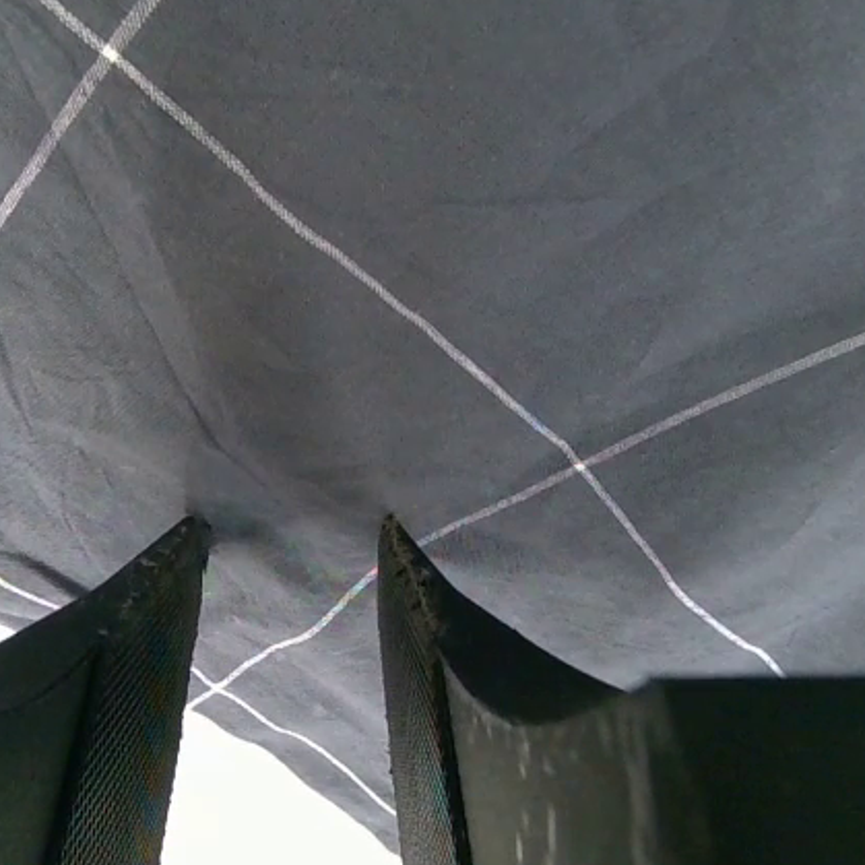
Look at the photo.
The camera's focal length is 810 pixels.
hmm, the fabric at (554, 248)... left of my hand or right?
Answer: right
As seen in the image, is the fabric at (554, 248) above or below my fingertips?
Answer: above
